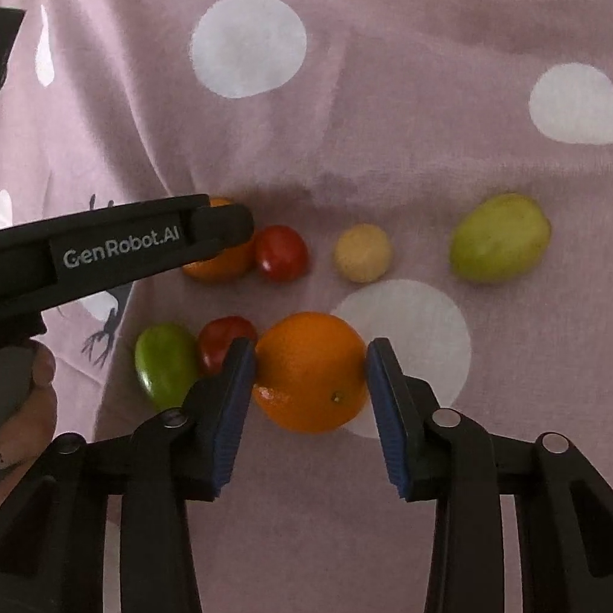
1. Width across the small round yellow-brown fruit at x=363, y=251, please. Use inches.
about 1.0 inches
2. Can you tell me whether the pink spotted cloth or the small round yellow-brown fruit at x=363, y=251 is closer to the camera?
the small round yellow-brown fruit
